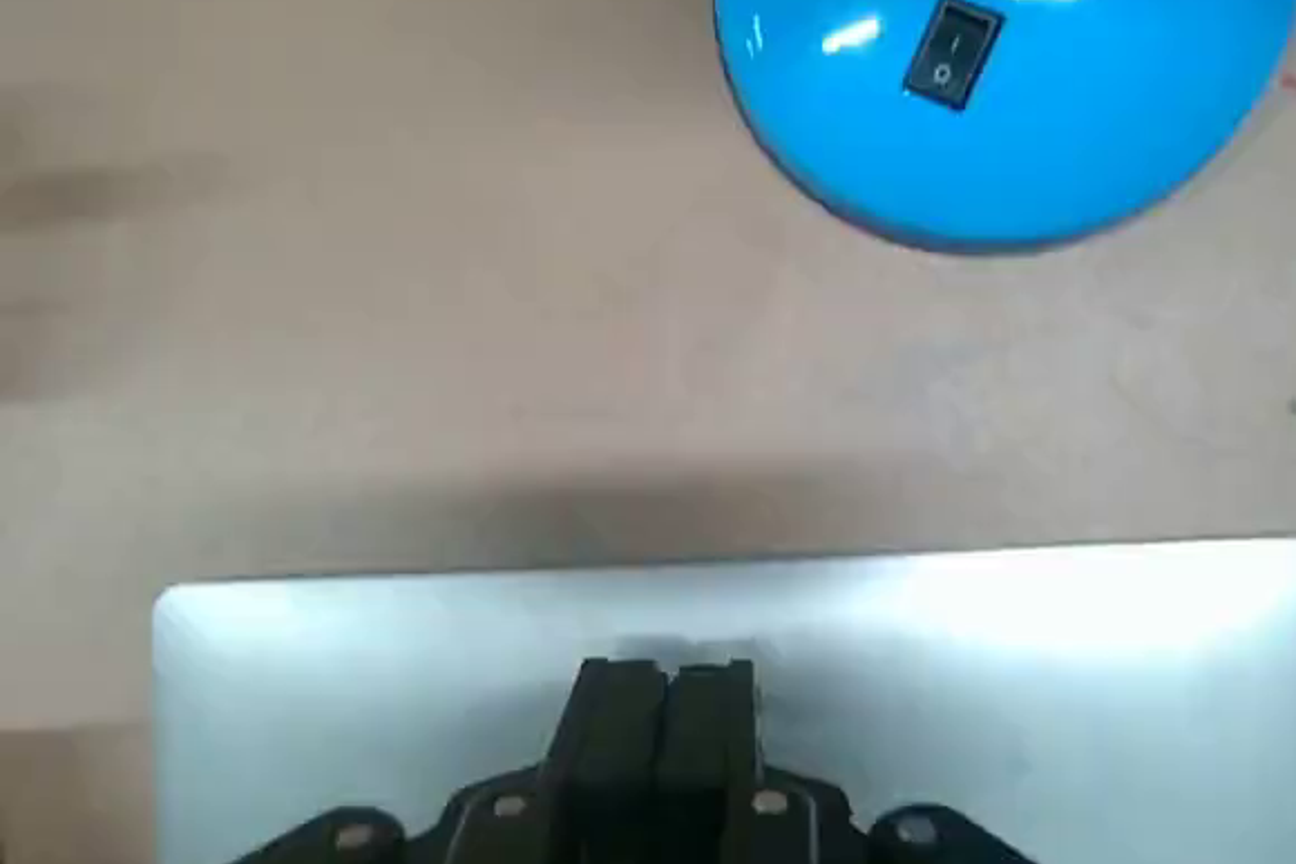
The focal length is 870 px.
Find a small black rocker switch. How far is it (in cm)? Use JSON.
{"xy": [946, 52], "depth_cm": 18.4}
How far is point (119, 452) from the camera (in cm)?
24.1
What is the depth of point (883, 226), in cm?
21.2
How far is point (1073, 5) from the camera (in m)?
0.209
